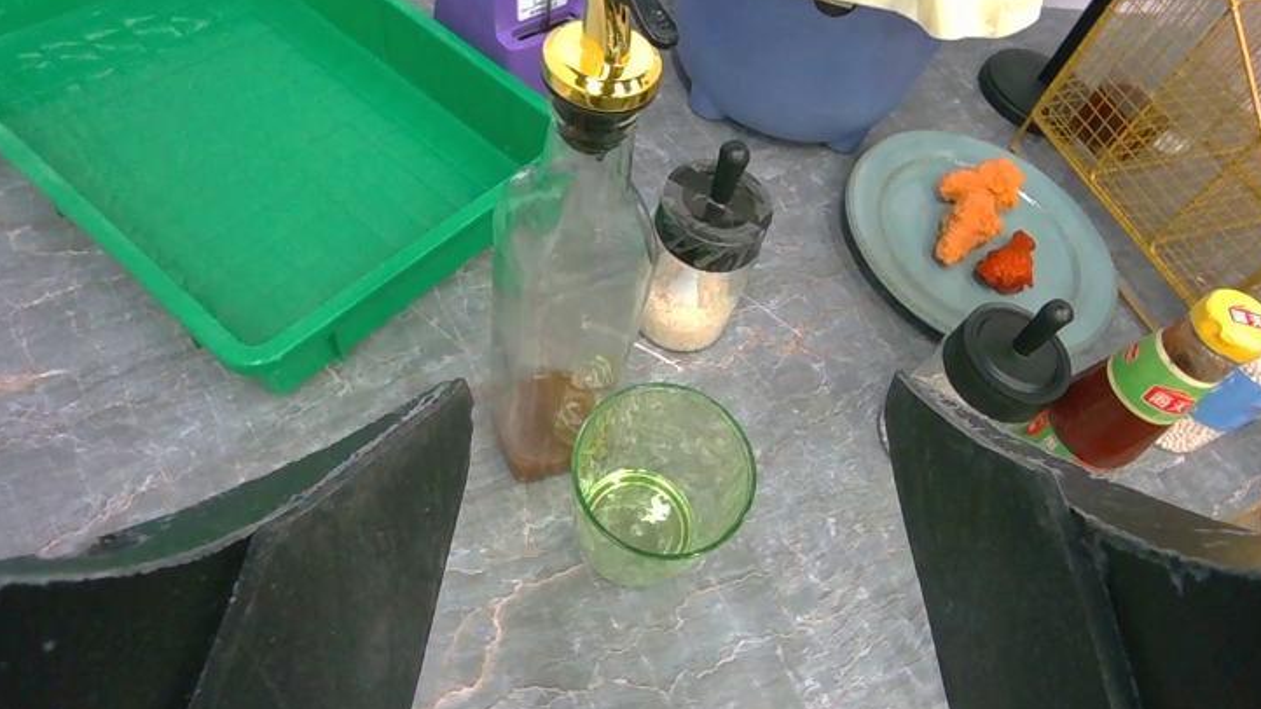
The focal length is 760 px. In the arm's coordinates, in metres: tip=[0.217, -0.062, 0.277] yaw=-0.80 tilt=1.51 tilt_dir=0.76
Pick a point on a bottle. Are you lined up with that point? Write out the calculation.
Bottle: at (571, 224)
Going straight down, the gripper lands at: (573, 663)
Offset right in the image ≈ -0.025 m
Offset up in the image ≈ 0.101 m
Image right, in the arm's axes = (cos(yaw), sin(yaw)) = (cos(-0.80), sin(-0.80)) = (0.697, -0.717)
Image up, in the arm's axes = (-sin(yaw), cos(yaw)) = (0.717, 0.697)
Move = offset right · image right + offset up · image up = -0.025 · (0.697, -0.717) + 0.101 · (0.717, 0.697) = (0.055, 0.088) m
New position = tip + move = (0.217, -0.062) + (0.055, 0.088) = (0.272, 0.026) m
Distance to move = √(0.055² + 0.088²) = 0.104 m
Lined up (within 0.02 m)? 0.104 ≥ 0.02, so no
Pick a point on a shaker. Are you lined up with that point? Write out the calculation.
Shaker: at (711, 219)
Going straight down, the gripper lands at: (573, 663)
Offset right in the image ≈ 0.047 m
Offset up in the image ≈ 0.196 m
Image right, in the arm's axes = (cos(yaw), sin(yaw)) = (cos(-0.80), sin(-0.80)) = (0.697, -0.717)
Image up, in the arm's axes = (-sin(yaw), cos(yaw)) = (0.717, 0.697)
Move = offset right · image right + offset up · image up = 0.047 · (0.697, -0.717) + 0.196 · (0.717, 0.697) = (0.173, 0.103) m
New position = tip + move = (0.217, -0.062) + (0.173, 0.103) = (0.390, 0.041) m
Distance to move = √(0.173² + 0.103²) = 0.201 m
Lined up (within 0.02 m)? 0.201 ≥ 0.02, so no
